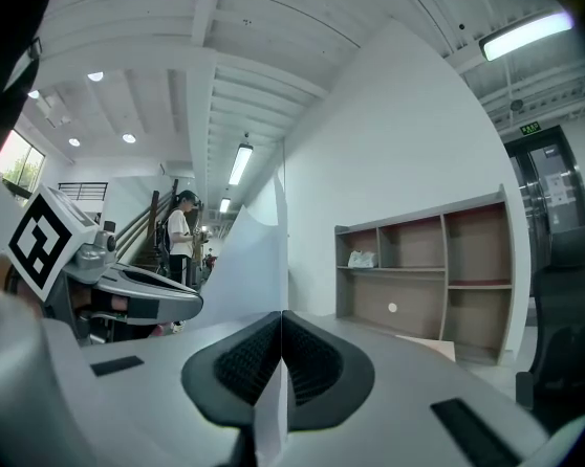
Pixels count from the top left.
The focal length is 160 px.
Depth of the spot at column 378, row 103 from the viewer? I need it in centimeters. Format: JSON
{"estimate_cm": 83.0}
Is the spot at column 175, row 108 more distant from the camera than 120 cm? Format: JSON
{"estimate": true}
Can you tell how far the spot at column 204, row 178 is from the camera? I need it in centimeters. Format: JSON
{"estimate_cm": 282.2}
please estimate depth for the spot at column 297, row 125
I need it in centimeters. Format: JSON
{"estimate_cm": 183.3}
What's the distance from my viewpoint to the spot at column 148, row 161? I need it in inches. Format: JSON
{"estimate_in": 119.6}
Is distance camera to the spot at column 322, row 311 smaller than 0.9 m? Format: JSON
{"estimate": false}
